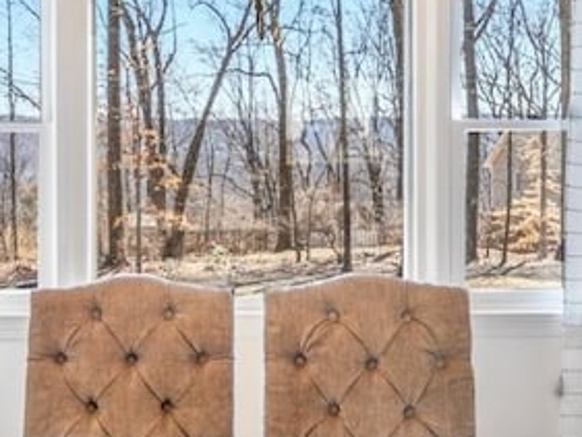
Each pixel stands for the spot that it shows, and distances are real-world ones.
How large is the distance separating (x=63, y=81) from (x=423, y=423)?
5.65 ft

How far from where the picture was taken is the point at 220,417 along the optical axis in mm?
2101

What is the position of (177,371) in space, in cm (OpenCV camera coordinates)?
(-26, 34, 209)

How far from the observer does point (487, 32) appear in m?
3.26

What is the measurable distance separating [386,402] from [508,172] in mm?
1447

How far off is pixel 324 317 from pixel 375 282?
149 mm

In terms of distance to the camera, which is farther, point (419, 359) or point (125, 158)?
point (125, 158)

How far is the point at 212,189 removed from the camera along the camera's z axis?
10.7 feet

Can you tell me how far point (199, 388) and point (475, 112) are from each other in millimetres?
1643

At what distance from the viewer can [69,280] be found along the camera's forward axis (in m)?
3.18

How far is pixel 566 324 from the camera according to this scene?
10.5 feet

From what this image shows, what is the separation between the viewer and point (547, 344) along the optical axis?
3278 mm

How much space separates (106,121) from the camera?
320 cm

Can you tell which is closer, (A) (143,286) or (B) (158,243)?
(A) (143,286)

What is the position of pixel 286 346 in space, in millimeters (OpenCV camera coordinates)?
(-12, 287, 2118)

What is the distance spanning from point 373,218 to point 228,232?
52cm

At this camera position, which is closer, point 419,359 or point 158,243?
point 419,359

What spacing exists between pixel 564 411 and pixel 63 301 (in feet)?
6.14

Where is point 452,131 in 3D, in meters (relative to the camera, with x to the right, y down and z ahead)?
(0.56, -0.31, 3.25)

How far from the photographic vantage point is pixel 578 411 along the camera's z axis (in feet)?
10.5

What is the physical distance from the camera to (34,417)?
80.3 inches
